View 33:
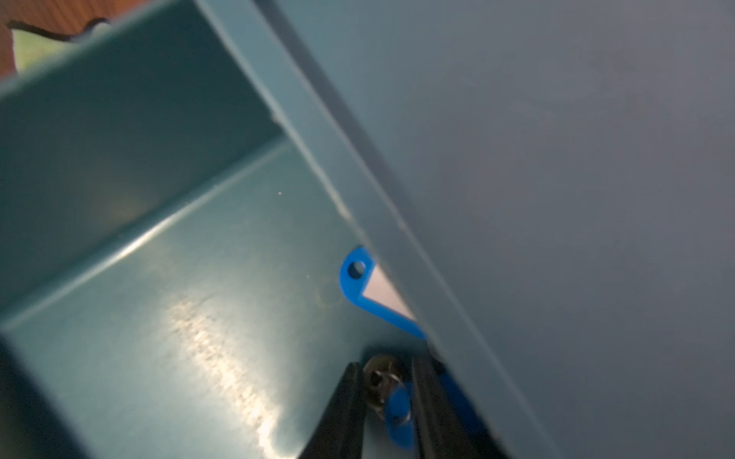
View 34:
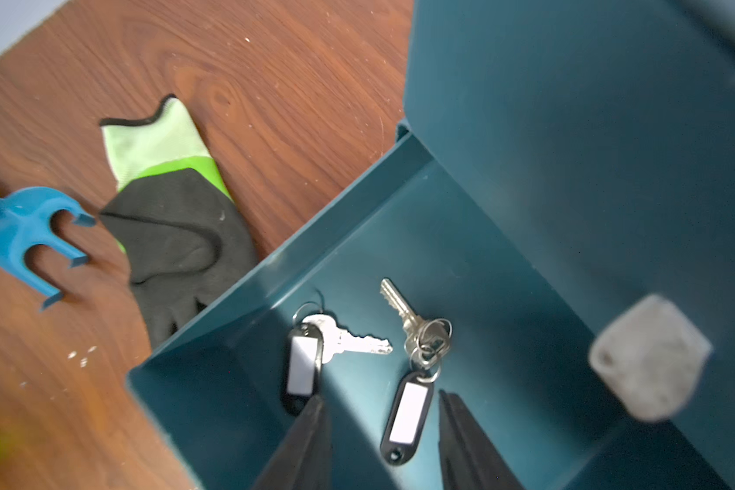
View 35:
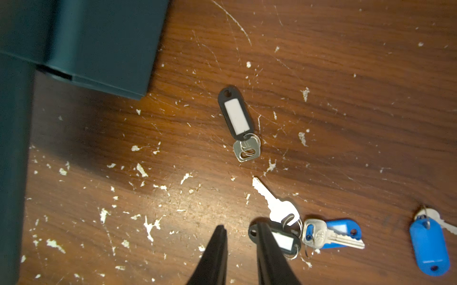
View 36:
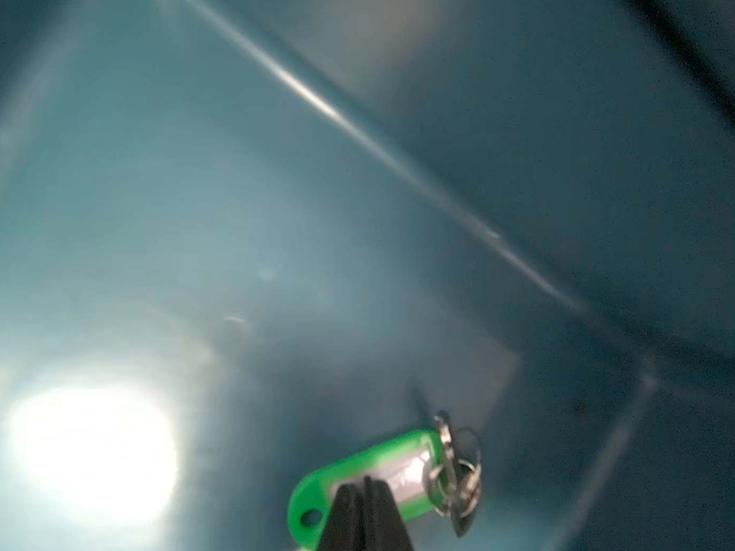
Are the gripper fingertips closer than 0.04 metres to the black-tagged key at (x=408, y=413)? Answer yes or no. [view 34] no
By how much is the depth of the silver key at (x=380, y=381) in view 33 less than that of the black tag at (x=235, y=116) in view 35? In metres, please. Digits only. 0.062
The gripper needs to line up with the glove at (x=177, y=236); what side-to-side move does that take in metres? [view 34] 0.166 to the left
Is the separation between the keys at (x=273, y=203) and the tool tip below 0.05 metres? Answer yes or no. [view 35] no
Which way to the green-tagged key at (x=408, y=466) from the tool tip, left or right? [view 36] right
